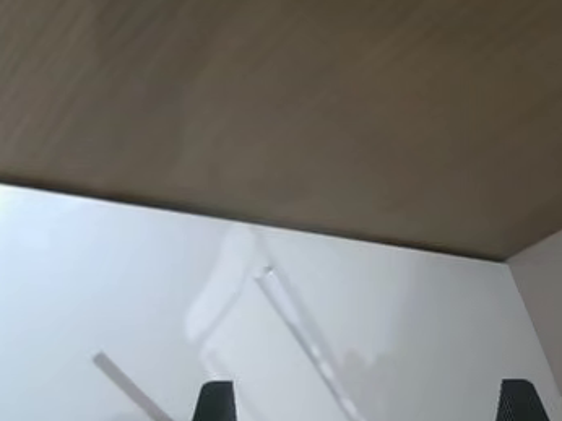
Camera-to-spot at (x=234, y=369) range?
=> about 41.8 centimetres
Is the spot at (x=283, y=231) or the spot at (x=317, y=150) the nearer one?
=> the spot at (x=317, y=150)
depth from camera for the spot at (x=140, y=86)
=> about 34.2 centimetres
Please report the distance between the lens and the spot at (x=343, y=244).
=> about 56.5 centimetres
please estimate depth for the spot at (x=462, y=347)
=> about 60.9 centimetres
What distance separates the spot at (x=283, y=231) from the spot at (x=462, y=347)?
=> about 23.0 centimetres
